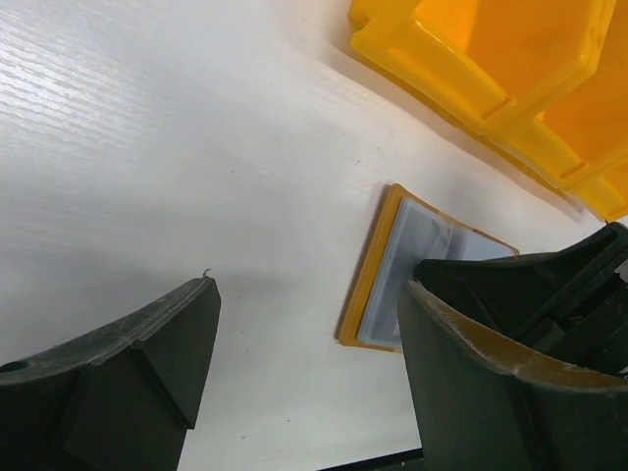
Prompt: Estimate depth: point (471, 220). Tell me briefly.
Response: Judging by eye, point (471, 220) is 13 inches from the camera.

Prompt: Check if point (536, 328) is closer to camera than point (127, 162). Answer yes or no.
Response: No

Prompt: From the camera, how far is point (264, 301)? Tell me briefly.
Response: Point (264, 301) lies at roughly 9 inches from the camera.

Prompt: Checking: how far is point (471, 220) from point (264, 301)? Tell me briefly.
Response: The Euclidean distance from point (471, 220) to point (264, 301) measures 7 inches.

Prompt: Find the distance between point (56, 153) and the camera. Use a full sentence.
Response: The estimated depth of point (56, 153) from the camera is 6 inches.

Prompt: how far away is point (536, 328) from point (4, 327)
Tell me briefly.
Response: The estimated distance from point (536, 328) to point (4, 327) is 9 inches.

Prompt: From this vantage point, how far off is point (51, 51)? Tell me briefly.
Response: Point (51, 51) has a depth from the camera of 6 inches.

